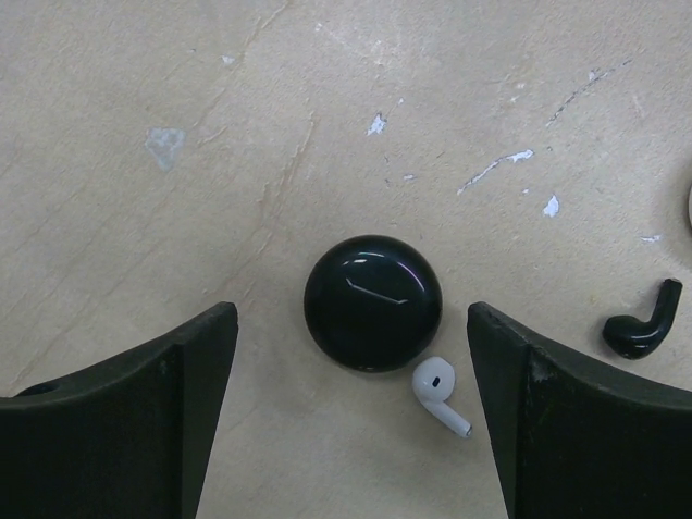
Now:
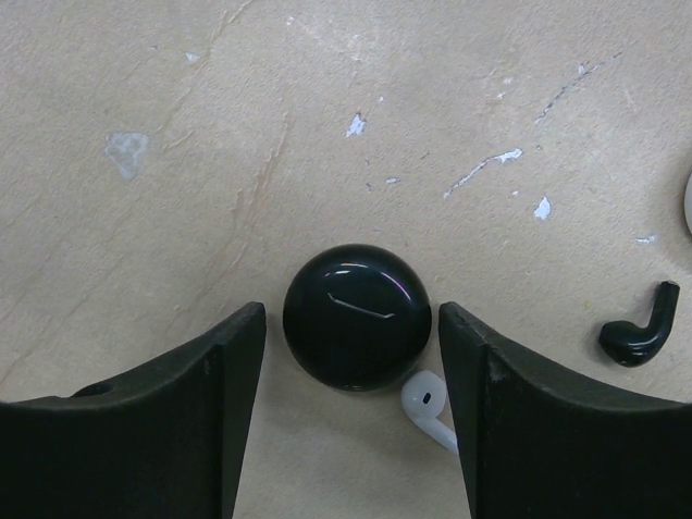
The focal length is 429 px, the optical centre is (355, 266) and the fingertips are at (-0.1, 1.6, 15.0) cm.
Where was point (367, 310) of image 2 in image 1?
[383, 295]
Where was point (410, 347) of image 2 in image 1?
[421, 333]
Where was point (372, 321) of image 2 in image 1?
[387, 306]
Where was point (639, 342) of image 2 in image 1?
[641, 335]
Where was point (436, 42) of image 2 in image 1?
[454, 49]
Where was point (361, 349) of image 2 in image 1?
[376, 333]
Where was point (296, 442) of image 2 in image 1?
[312, 421]
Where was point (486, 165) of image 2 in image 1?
[499, 165]
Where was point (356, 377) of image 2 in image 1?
[370, 359]
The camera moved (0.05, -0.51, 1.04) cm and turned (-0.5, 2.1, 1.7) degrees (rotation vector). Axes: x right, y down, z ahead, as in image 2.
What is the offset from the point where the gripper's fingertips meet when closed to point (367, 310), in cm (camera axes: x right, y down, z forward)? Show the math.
In image 1: (383, 295)
Lens distortion: small
With the camera's turn undone = (383, 295) rotated by (0.5, -2.1, -1.7) degrees = (368, 291)
Shift in y = 291 - 310 = -19 px
Pixels from centre = 291 - 266 = 25 px
Depth = (focal length * move down - pixels from centre * move ahead) / shift = (429 * (-0.51) - 25 * 1.04) / (-19) = (-218.79 - 26) / (-19) = -244.79 / (-19) = 12.9 cm
Right of the camera = (x - centre x) * depth / focal length = (367 - 355) * 12.9 / 429 = 0.4 cm
Down from the camera = (y - centre y) * depth / focal length = (310 - 266) * 12.9 / 429 = 1.3 cm
From the fingertips = (right, down, depth) - fingertips = (0.4, 1.3, 12.9) - (-0.1, 1.6, 15.0) = (0.5, -0.3, -2.1) cm
Between the fingers? maybe
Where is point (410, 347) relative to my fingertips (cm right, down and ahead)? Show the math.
In image 1: (421, 333)
Lens distortion: small
With the camera's turn undone = (421, 333) rotated by (0.5, -2.1, -1.7) degrees = (407, 327)
Shift in y = 327 - 347 = -20 px
Pixels from centre = 327 - 266 = 61 px
Depth = (focal length * move down - pixels from centre * move ahead) / shift = (429 * (-0.51) - 61 * 1.04) / (-20) = (-218.79 - 63.44) / (-20) = -282.23 / (-20) = 14.1 cm
Right of the camera = (x - centre x) * depth / focal length = (410 - 355) * 14.1 / 429 = 1.8 cm
Down from the camera = (y - centre y) * depth / focal length = (347 - 266) * 14.1 / 429 = 2.7 cm
From the fingertips = (right, down, depth) - fingertips = (1.8, 2.7, 14.1) - (-0.1, 1.6, 15.0) = (1.9, 1.1, -0.9) cm
Between the fingers? yes
